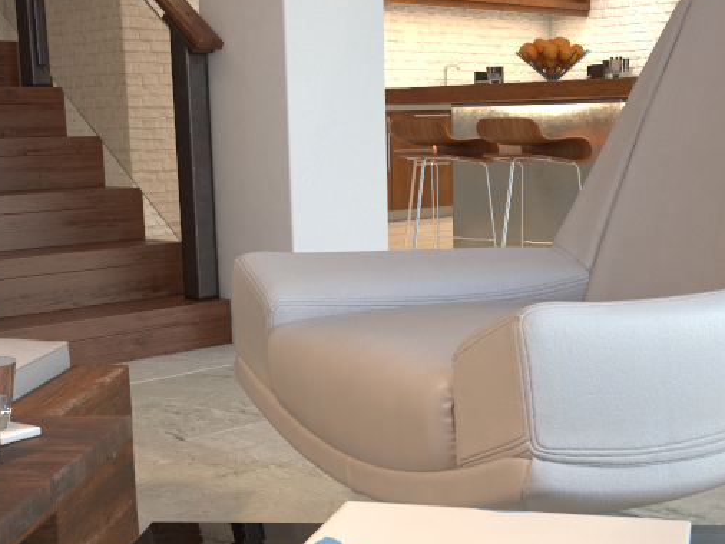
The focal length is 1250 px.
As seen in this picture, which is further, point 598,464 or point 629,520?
point 598,464

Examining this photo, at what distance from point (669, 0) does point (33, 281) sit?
8048 millimetres

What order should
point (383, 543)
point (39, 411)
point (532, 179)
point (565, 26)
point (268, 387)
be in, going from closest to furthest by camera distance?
point (383, 543), point (39, 411), point (268, 387), point (532, 179), point (565, 26)

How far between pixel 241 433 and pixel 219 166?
150 centimetres

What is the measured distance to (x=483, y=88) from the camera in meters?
5.71

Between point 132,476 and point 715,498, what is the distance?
1.16m

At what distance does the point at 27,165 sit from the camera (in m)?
4.70

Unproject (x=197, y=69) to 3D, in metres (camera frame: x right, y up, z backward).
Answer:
(-0.56, 0.68, -4.35)

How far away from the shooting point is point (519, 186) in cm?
613

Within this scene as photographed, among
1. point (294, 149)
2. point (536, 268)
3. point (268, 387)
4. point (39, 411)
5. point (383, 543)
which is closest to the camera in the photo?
point (383, 543)

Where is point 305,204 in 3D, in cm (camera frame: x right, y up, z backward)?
(-19, 22, -419)

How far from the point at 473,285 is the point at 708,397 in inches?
31.2

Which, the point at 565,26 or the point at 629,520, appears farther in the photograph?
the point at 565,26

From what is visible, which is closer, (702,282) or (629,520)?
(629,520)

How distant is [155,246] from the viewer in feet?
14.8

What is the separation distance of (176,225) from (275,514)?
2.22 meters

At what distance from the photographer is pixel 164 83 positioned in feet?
14.7

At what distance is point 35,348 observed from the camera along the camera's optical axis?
6.77 feet

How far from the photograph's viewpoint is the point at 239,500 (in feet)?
8.38

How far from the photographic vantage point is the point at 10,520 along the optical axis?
123 cm

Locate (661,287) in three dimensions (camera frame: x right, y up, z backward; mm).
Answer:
(541, -29, -2256)

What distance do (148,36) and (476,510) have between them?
3.63 m

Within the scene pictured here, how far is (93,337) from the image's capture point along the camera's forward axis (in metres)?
4.06
